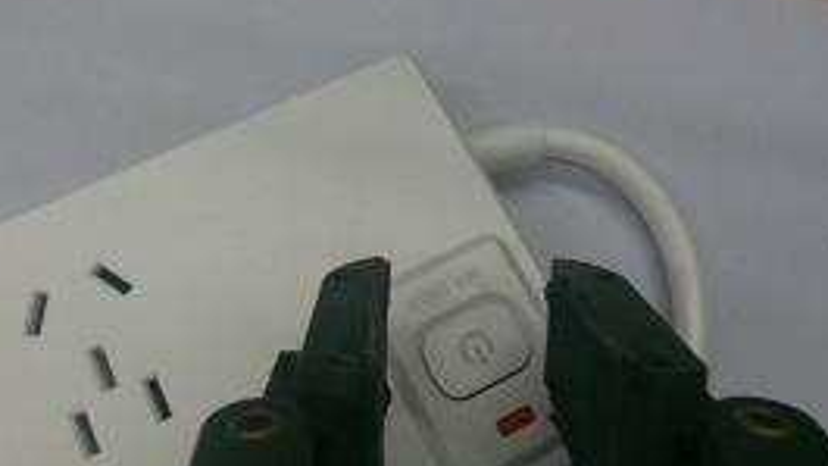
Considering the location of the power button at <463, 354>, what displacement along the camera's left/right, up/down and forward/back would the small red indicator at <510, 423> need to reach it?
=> Left by 0.7 cm; up by 1.1 cm; forward by 0.3 cm
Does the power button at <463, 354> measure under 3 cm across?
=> Yes
